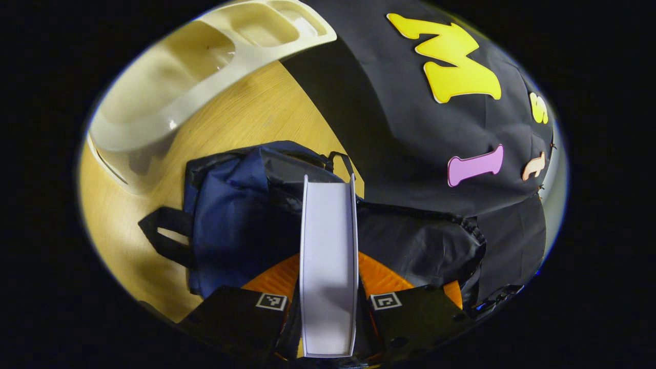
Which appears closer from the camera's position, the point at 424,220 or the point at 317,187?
the point at 317,187

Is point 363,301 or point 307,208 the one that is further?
point 307,208

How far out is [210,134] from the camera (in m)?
0.176

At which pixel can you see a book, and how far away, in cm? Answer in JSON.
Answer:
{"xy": [328, 256], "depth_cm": 10.2}

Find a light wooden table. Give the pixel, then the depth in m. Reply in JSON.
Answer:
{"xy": [246, 118], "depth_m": 0.230}

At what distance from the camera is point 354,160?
0.582 metres

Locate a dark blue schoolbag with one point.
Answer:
[236,216]

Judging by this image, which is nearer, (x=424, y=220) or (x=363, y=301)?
(x=363, y=301)

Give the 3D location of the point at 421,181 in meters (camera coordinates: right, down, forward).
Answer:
(0.372, -0.026, 0.568)

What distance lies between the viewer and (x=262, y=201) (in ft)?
0.598

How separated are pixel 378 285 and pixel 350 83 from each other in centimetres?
44.9

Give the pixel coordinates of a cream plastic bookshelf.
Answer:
(169, 97)

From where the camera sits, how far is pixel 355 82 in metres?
0.328

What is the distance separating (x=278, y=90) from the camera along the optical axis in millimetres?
294

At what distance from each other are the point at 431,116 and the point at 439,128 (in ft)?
0.188

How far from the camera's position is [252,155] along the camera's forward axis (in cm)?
17.0

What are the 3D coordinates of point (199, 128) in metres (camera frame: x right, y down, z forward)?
(-0.179, -0.092, 0.159)

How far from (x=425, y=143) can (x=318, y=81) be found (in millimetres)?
386

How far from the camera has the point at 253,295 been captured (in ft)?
0.202

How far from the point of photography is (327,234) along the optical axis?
0.110m

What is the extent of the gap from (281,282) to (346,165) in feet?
1.550
